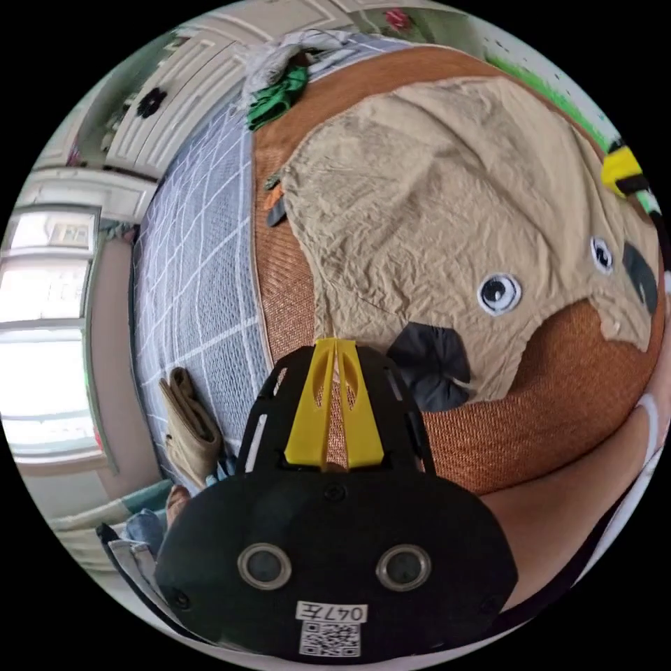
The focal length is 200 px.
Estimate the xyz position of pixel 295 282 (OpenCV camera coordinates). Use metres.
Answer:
(-0.064, -0.090, 0.292)

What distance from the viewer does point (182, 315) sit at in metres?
0.54

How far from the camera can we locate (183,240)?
23.46 inches

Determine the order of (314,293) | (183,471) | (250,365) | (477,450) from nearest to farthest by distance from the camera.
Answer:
(477,450), (314,293), (250,365), (183,471)

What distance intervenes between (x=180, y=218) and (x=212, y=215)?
42.2cm

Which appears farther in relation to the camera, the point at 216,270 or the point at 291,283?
the point at 216,270

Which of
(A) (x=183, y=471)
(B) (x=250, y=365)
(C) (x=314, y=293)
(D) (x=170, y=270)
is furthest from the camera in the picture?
(D) (x=170, y=270)

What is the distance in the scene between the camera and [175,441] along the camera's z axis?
456mm

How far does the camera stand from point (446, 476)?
182 mm

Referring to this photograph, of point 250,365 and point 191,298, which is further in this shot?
point 191,298

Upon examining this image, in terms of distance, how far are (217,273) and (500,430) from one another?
59.9 centimetres

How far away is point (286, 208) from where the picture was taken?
0.969ft

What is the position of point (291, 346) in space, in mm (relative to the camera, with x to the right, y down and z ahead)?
(-69, 9, 295)

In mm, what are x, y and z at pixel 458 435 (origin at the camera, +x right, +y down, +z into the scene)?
(135, 105, 179)

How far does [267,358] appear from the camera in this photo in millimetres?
319

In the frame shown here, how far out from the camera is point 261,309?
12.83 inches

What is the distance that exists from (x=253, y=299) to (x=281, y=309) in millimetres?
83

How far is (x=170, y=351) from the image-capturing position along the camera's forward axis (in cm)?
61.9

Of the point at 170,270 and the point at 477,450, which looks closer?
the point at 477,450

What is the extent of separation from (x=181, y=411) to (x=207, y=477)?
221 mm

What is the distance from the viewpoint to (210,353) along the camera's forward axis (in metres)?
0.43

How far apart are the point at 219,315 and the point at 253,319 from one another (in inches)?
5.41

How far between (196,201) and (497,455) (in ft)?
3.62
